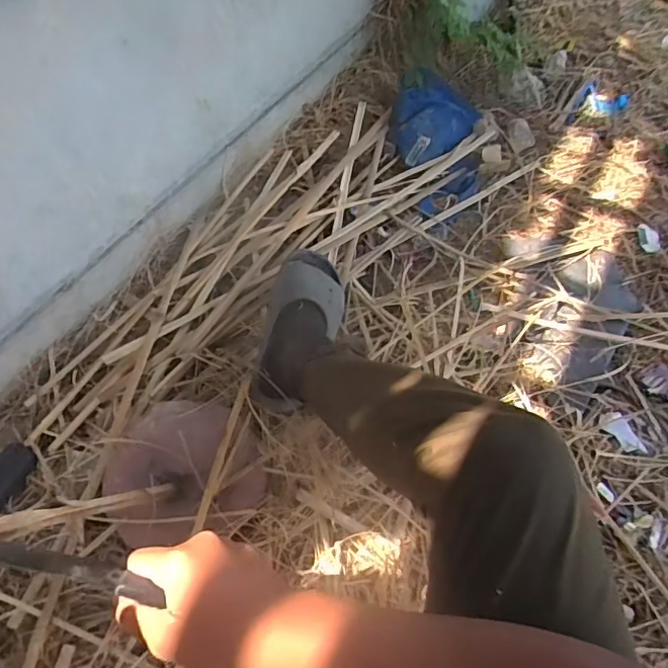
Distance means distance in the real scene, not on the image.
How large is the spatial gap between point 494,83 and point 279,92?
53.3cm

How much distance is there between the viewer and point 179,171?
3.355 ft

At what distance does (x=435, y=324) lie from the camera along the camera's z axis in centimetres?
90.2

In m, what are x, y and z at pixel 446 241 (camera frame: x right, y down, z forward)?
(0.220, -0.181, 1.103)

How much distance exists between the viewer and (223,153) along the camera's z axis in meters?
1.098

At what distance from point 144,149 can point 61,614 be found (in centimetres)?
68.8

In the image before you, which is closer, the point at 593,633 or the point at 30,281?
the point at 593,633

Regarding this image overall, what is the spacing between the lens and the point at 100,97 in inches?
31.31

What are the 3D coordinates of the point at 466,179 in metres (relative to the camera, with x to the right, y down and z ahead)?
(0.273, -0.319, 1.168)

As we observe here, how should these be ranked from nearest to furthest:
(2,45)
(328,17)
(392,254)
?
1. (2,45)
2. (392,254)
3. (328,17)

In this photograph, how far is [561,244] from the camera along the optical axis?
3.462 ft

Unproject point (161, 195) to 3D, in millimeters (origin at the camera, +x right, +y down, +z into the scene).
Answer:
(-307, -246, 1005)

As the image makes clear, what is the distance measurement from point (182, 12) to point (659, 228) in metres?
0.906

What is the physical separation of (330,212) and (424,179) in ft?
0.683

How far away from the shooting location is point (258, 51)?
1.065m

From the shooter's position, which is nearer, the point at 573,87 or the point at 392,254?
the point at 392,254

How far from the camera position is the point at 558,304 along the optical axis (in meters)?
0.988

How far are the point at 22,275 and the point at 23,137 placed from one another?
203mm

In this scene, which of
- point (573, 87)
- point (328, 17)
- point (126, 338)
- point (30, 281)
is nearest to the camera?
point (30, 281)

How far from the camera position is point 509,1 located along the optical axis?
4.942 ft

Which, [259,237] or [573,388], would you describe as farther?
[259,237]

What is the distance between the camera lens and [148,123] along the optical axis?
0.905 m

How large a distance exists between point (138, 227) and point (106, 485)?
18.20 inches
